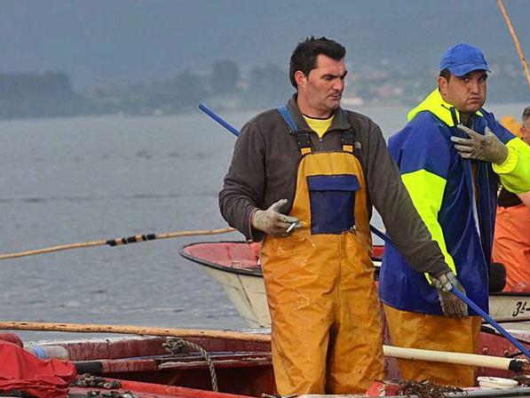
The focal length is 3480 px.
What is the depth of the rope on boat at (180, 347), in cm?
1821.9
